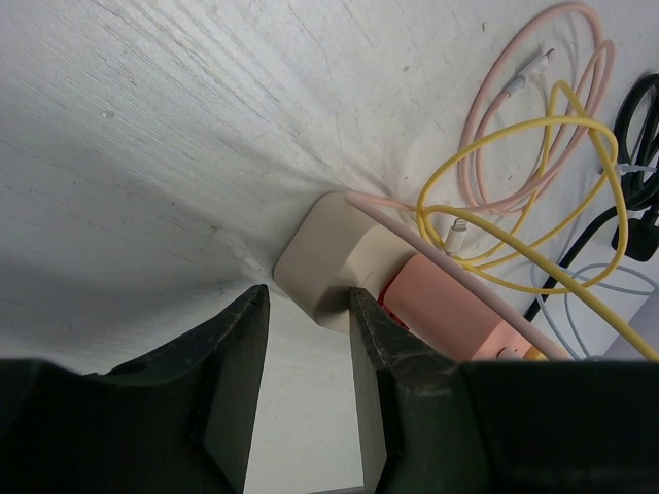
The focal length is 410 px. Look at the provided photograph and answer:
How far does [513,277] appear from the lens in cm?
30.7

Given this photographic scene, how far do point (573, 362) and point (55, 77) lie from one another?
0.114 meters

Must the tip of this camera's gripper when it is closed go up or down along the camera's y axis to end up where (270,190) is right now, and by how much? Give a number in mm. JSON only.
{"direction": "up", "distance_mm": 38}

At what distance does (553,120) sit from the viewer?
19.6 centimetres

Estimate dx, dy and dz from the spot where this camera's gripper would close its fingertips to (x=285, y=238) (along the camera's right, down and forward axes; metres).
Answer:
(-0.009, -0.022, 0.008)

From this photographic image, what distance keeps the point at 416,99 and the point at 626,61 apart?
183 mm

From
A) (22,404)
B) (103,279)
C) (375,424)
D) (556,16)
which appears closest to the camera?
(22,404)

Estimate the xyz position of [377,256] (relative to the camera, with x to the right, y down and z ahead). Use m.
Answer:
(0.020, 0.002, 0.149)

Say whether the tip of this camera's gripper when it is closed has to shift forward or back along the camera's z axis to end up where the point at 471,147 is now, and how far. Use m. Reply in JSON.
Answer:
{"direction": "forward", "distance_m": 0.033}

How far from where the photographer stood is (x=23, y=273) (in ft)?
0.358

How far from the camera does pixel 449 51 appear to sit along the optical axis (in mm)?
160

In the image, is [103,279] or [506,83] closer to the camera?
[103,279]

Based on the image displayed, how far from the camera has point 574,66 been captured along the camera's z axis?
0.713 ft

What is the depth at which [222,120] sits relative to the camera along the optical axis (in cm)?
12.1

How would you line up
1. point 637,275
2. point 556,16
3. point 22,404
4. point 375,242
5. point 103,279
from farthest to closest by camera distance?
1. point 637,275
2. point 556,16
3. point 375,242
4. point 103,279
5. point 22,404

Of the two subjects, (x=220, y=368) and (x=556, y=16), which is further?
(x=556, y=16)

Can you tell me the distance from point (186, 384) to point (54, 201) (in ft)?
0.235

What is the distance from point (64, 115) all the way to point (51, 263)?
0.136ft

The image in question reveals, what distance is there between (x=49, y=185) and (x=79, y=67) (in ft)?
0.101

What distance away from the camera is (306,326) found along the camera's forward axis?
0.191 metres

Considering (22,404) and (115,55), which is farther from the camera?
(115,55)

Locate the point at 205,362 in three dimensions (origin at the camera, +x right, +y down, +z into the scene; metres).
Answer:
(-0.023, 0.022, 0.079)

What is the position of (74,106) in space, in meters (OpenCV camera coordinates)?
(-0.060, -0.035, 0.098)

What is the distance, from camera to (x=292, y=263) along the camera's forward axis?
153 millimetres

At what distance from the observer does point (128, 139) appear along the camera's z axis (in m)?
0.108

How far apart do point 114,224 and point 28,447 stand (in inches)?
3.61

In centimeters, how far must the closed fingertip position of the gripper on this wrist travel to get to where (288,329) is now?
4.2
